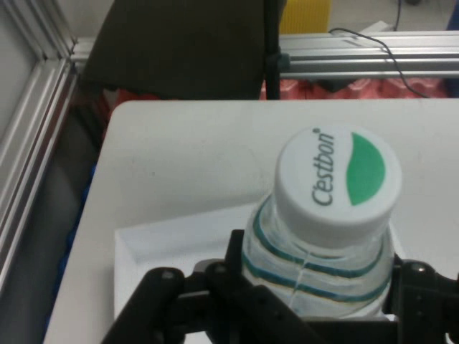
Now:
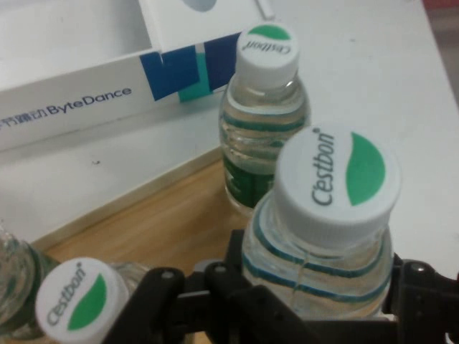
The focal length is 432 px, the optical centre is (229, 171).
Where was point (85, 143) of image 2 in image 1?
out of view
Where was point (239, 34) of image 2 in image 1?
out of view
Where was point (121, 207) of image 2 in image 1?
out of view
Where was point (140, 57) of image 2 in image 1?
out of view
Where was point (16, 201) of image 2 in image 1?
out of view
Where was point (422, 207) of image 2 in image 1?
out of view
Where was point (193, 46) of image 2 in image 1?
out of view
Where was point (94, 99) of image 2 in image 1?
out of view
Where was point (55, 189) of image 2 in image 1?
out of view
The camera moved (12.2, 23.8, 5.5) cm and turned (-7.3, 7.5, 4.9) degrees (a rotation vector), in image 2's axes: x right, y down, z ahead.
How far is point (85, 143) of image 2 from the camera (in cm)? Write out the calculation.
In image 1: out of view, so can't triangulate
Depth ≈ 41.9 cm
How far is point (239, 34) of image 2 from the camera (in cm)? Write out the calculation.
In image 1: out of view, so can't triangulate
Depth ≈ 37.5 cm
